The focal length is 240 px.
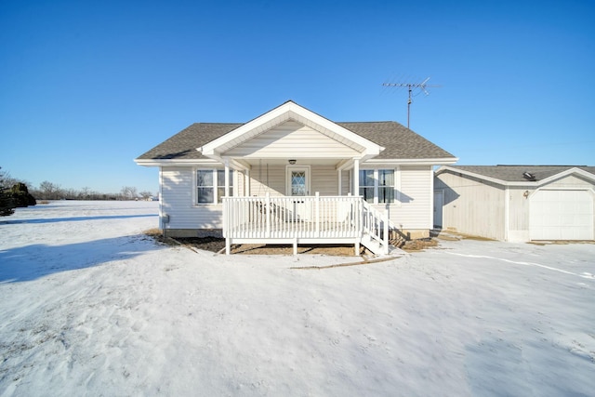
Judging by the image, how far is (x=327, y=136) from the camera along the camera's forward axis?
7.25m

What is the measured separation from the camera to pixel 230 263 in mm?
6121

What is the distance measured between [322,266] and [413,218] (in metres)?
5.71

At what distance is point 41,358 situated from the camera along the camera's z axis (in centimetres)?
257

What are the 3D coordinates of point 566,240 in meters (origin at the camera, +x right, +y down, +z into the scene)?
(10.67, 1.66, 9.47)

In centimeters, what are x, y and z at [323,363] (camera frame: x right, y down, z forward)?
(27, 174, 251)

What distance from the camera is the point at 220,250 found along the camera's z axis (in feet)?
24.1

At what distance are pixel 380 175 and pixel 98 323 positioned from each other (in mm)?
9423

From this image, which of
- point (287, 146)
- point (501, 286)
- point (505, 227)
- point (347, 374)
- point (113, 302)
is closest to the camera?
point (347, 374)

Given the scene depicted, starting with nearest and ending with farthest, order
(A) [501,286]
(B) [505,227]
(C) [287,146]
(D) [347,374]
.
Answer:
(D) [347,374] < (A) [501,286] < (C) [287,146] < (B) [505,227]

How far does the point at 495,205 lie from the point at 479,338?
9115mm

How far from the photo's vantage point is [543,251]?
7.69m

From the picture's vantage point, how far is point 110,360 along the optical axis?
2.54 meters

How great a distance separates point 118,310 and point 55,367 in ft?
4.04

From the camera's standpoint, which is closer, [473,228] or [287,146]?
[287,146]

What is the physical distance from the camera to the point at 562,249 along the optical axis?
26.2 ft

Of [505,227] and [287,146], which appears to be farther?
[505,227]

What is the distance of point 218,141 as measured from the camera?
271 inches

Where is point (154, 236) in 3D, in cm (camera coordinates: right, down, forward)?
(-585, 156, 979)

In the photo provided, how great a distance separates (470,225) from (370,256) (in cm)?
724

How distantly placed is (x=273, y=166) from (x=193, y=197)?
3474mm

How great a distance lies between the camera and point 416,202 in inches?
384

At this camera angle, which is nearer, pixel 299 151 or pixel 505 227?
pixel 299 151
